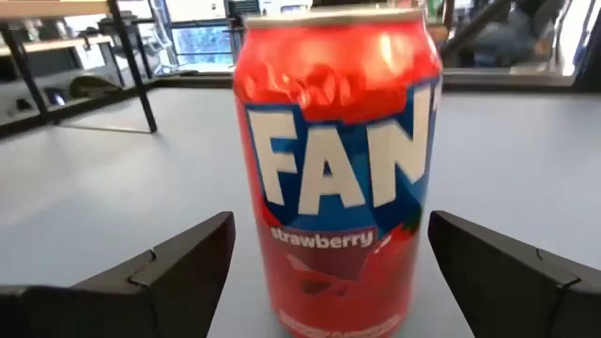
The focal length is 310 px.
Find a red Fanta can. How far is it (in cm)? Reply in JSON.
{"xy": [339, 80], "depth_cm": 7.9}
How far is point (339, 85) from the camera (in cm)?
7.9
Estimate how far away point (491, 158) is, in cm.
27.7
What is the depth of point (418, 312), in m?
0.14
